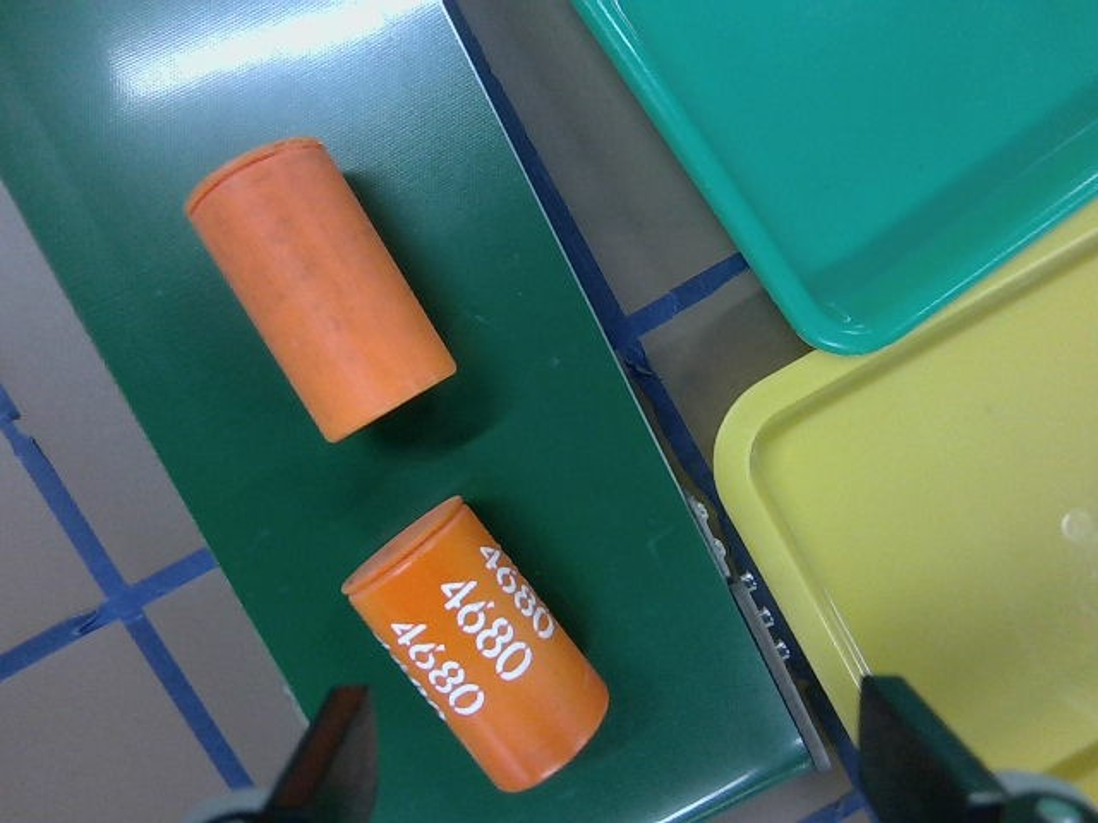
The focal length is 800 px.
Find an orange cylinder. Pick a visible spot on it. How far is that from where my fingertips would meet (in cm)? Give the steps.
Where the fingertips would meet: pixel (611, 698), depth ≈ 16.0 cm
Orange cylinder: pixel (440, 595), depth ≈ 23.2 cm
Ahead = object depth - fingertip depth = 23.2 - 16.0 = 7.2 cm
Right of the fingertips ≈ -4.4 cm
Down from the fingertips ≈ -0.4 cm
Total distance = sqrt(ahead^2 + right^2 + down^2) = sqrt(7.2^2 + (-4.4)^2 + (-0.4)^2) = 8.4 cm
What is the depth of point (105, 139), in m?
0.250
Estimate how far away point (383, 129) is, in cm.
25.5
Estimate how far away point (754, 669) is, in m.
0.278
